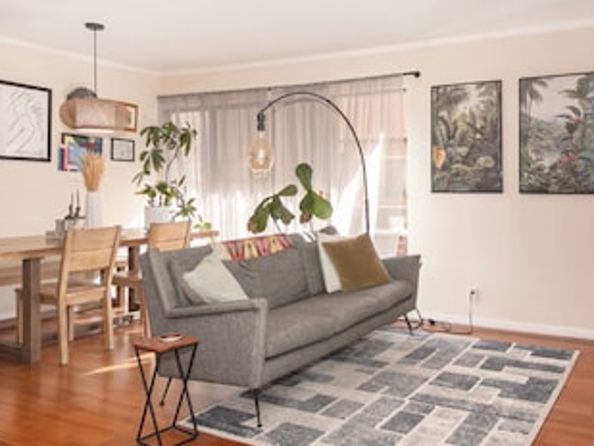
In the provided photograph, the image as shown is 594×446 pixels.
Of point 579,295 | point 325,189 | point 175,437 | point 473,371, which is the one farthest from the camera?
point 325,189

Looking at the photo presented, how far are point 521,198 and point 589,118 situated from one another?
2.72 feet

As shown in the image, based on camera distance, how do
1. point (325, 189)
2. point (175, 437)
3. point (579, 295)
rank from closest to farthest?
point (175, 437), point (579, 295), point (325, 189)

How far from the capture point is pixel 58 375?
4.09m

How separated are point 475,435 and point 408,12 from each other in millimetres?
3064

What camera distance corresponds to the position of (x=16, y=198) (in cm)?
567

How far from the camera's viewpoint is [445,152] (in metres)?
5.15

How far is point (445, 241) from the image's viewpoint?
5.21 meters

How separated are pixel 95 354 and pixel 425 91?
3.47m

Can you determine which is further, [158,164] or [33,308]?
[158,164]

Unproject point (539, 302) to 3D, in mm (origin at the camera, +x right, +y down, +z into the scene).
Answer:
(2016, 658, 4736)

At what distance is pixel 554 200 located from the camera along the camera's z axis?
4646 mm

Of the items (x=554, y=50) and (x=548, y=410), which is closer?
(x=548, y=410)

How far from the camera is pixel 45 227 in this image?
592cm

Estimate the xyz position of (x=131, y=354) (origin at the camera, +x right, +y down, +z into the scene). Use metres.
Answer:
(-1.19, 0.97, 4.55)

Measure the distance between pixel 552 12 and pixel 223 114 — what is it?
3525mm

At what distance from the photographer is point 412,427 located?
9.79ft

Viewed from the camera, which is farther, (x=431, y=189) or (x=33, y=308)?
(x=431, y=189)

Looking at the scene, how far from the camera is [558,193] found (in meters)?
4.60

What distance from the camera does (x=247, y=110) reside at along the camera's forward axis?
634 centimetres

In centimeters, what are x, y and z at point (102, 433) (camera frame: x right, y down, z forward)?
(-95, 105, 312)

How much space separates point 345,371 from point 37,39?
4.04 metres

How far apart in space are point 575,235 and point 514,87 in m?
1.32
